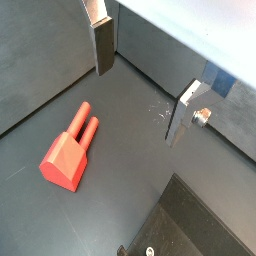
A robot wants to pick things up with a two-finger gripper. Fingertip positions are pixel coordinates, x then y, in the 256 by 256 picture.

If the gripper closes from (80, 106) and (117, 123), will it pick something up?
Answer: No

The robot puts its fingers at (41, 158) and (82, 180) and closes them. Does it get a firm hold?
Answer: Yes

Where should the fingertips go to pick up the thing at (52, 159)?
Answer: [[47, 145], [88, 172]]

